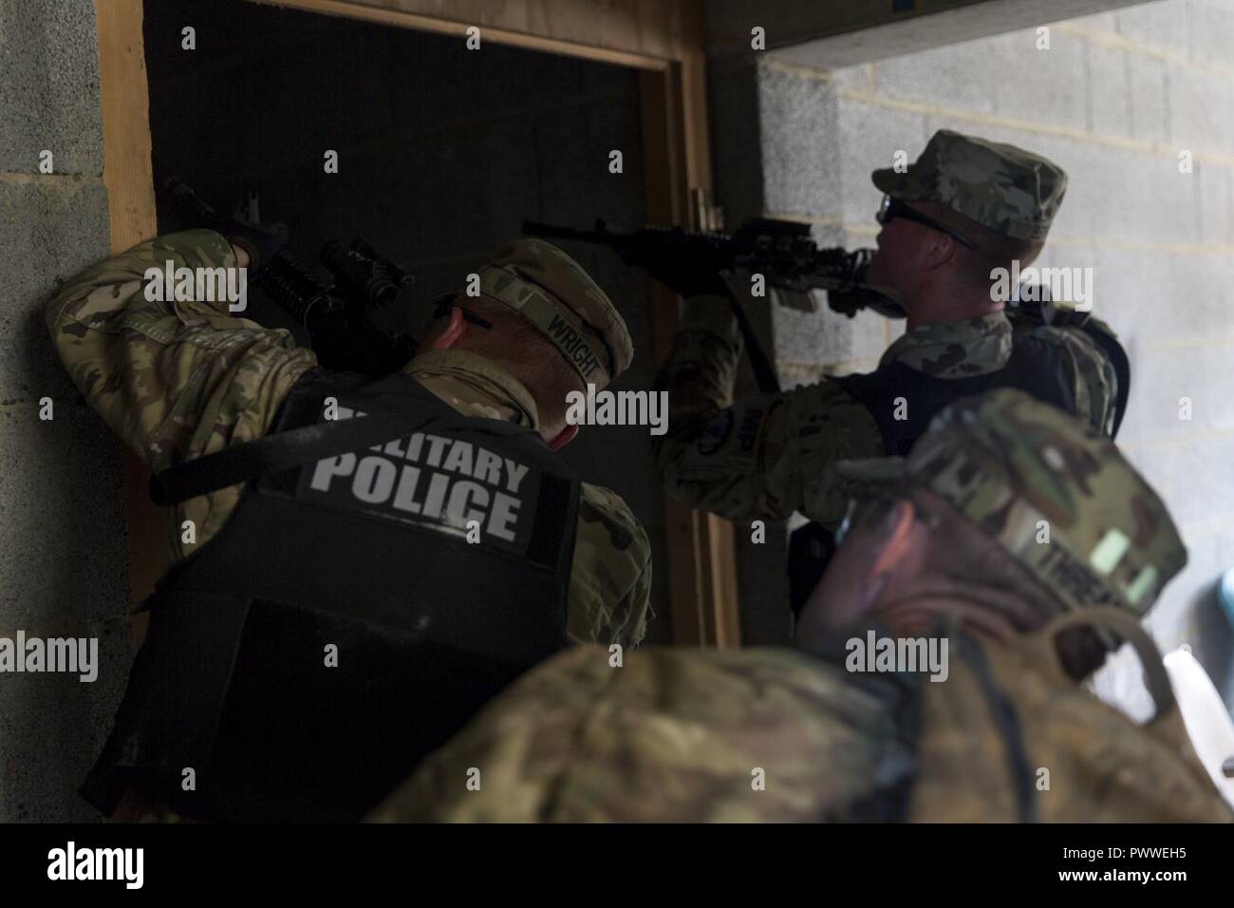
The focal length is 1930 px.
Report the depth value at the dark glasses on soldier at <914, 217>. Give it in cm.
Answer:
275.8
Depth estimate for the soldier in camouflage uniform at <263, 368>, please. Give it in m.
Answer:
2.052
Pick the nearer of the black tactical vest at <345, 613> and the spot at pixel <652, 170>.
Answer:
black tactical vest at <345, 613>
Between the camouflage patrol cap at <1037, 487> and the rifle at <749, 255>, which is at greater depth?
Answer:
rifle
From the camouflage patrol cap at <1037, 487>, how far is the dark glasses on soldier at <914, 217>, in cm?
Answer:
146.2
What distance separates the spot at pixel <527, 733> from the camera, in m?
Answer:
1.296
